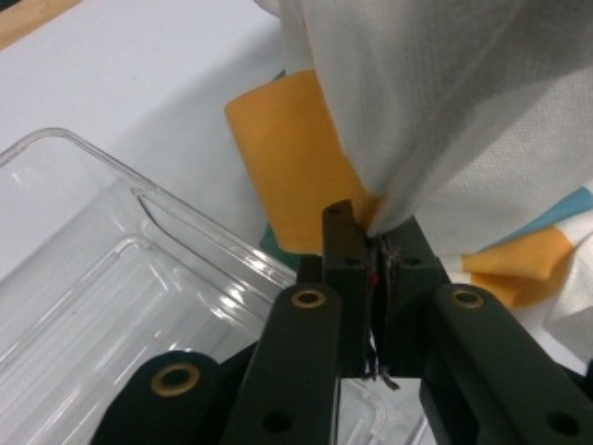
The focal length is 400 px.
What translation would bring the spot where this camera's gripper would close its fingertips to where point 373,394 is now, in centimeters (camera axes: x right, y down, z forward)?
(1.5, 7.1, 5.9)

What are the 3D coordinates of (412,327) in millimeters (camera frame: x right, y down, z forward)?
(24, 21, 81)

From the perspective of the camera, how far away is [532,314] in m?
0.183

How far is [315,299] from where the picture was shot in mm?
76

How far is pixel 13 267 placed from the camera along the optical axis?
211 mm

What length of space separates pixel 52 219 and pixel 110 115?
77mm

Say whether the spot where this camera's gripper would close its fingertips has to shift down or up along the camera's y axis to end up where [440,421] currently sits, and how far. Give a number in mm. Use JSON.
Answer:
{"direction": "down", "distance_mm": 34}

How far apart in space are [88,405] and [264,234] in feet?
0.348

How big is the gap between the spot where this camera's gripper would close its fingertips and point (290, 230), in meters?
0.057

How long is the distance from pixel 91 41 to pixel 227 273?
8.58 inches

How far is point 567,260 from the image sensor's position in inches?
6.71

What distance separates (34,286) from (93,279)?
1.11 inches

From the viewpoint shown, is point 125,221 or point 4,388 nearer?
point 4,388

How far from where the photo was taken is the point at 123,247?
8.42 inches

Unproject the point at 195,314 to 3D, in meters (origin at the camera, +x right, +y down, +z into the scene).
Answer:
(-0.047, 0.043, 0.194)

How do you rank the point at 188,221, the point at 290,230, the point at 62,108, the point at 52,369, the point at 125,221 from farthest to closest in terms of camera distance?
the point at 62,108 > the point at 125,221 > the point at 52,369 > the point at 290,230 > the point at 188,221

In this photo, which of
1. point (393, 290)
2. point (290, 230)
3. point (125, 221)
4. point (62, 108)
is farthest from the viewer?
point (62, 108)

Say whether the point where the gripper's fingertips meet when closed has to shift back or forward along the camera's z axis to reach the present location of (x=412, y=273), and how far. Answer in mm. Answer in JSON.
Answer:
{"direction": "back", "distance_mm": 32}

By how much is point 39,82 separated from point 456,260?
288 mm

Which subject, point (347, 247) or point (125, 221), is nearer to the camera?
point (347, 247)

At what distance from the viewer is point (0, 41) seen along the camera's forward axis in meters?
0.338

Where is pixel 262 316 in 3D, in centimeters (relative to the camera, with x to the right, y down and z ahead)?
(-1.6, 4.4, 19.1)

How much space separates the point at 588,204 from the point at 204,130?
209mm

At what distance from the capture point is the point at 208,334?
0.618 ft

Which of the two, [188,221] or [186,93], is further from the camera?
[186,93]

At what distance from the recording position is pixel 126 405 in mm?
55

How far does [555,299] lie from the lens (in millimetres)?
172
